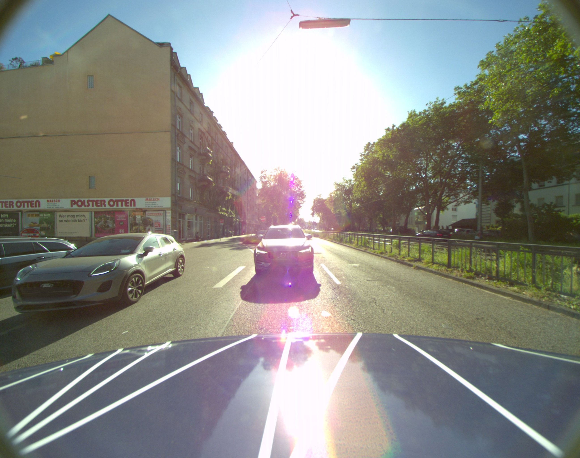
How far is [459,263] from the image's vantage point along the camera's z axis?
6.22 m

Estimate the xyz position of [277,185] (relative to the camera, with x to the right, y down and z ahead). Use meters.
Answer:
(-3.68, -12.77, 56.62)

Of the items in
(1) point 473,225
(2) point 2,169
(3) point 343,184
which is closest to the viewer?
(2) point 2,169

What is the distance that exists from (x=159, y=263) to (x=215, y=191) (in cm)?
2742

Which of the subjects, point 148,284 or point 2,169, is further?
point 2,169

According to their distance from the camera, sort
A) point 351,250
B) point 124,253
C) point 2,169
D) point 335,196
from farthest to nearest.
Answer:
point 335,196 > point 2,169 > point 351,250 > point 124,253

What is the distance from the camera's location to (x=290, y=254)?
6.11 meters

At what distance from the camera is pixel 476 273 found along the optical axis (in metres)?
5.86

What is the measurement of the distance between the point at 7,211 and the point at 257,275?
32992mm

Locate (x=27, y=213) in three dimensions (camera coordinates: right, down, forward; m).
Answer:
(-27.44, -1.88, 21.19)

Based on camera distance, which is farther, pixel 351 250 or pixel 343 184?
pixel 343 184

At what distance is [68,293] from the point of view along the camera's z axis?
365cm

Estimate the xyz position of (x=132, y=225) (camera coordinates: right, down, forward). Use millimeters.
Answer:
(-15591, -536, 20025)

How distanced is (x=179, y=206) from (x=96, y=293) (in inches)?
775

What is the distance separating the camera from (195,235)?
2497 cm

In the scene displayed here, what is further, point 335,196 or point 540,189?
point 335,196

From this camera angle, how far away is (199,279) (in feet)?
23.0

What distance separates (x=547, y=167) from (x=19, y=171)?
192 ft

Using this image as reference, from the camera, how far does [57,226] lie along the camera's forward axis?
68.2 ft

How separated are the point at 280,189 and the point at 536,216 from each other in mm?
46102

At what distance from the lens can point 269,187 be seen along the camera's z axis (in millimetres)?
59314

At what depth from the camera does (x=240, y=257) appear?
12.0 meters

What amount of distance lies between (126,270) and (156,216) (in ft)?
60.0
